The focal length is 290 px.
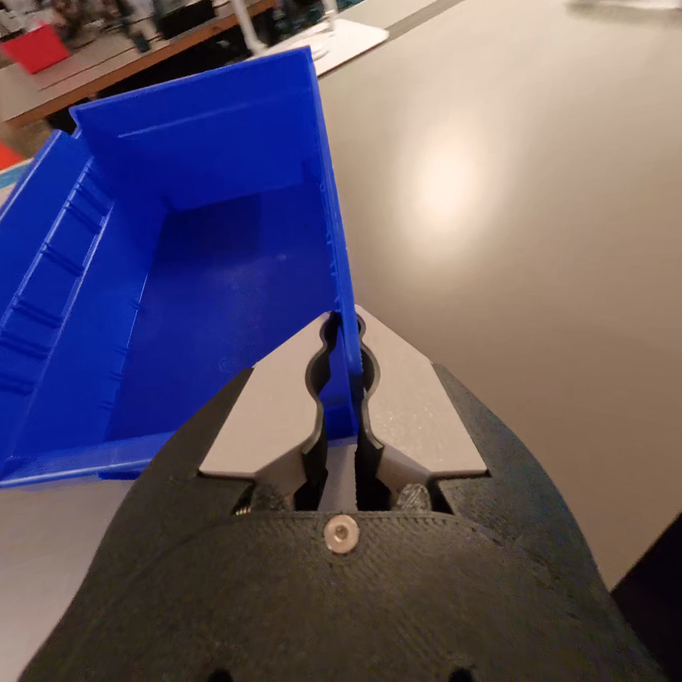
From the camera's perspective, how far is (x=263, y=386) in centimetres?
8.8

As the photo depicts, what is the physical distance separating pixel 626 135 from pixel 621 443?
0.30 metres

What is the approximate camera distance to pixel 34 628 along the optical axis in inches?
6.39

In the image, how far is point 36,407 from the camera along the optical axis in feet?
0.57

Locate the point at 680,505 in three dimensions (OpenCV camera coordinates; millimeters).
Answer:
(170, 82, 144)

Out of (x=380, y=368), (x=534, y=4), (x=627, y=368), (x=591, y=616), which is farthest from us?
(x=534, y=4)

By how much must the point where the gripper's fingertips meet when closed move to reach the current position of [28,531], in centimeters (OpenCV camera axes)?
(-20.5, 14.1, 3.5)

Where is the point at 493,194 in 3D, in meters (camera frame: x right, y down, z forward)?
(0.140, -0.135, 0.263)

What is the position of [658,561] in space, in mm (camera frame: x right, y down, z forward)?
(150, 104, 135)

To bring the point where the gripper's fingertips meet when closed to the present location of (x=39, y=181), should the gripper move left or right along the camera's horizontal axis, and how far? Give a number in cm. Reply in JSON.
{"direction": "left", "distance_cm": 21.7}

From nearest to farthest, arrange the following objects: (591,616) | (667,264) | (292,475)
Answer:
(591,616)
(292,475)
(667,264)

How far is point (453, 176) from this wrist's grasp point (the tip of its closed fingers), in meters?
0.23

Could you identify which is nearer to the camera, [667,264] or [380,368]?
[380,368]

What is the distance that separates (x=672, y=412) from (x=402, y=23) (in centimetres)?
64.7

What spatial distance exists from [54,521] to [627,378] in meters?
0.38

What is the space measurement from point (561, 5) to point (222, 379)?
2.234 ft

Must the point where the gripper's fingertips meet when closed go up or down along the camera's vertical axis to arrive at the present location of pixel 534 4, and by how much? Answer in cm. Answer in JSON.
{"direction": "up", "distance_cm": 48.4}

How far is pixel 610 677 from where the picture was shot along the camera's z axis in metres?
0.04

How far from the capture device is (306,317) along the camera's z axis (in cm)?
23.1

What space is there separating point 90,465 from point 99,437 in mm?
84

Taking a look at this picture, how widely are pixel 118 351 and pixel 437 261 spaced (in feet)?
0.90

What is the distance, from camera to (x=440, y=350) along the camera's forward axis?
0.20 m

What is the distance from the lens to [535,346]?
0.19 m

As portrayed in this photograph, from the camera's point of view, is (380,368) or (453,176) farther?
(453,176)

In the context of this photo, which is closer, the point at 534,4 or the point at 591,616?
the point at 591,616

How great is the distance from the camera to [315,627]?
0.133 feet

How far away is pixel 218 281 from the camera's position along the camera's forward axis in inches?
10.45
